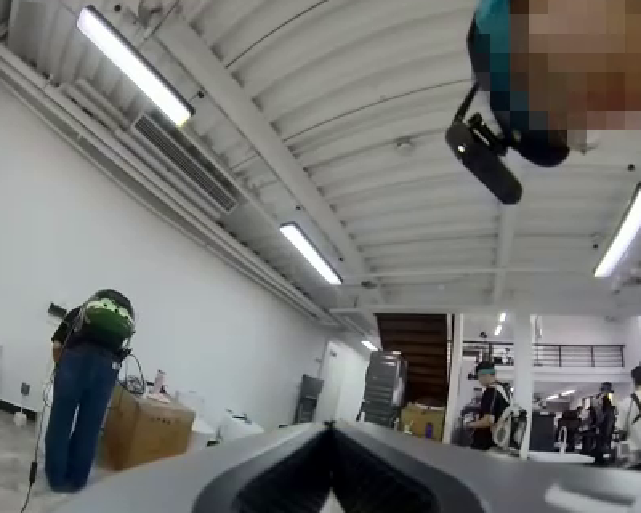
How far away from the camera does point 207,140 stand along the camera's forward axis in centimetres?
210.7

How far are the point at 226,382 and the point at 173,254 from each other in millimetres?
1811

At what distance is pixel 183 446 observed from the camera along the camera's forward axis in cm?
155.2

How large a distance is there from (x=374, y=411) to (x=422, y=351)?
151.6 cm

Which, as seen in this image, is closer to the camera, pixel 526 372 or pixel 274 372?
pixel 526 372

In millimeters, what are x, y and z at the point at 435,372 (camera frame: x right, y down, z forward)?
(2032, 1996, 3631)

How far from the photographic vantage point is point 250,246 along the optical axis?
3537 millimetres

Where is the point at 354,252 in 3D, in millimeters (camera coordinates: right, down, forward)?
(418, -54, 2933)

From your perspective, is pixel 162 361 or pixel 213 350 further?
pixel 213 350

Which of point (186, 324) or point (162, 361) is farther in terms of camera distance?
point (186, 324)

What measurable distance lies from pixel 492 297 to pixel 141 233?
4.314m

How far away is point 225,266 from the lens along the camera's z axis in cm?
322.5

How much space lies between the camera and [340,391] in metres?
4.873

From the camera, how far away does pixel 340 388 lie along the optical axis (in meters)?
4.897

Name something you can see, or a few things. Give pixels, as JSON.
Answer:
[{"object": "green backpack", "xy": [108, 321]}]

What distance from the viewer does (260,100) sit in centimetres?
171.5

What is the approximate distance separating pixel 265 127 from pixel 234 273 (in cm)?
210.7

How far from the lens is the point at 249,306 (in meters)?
3.456
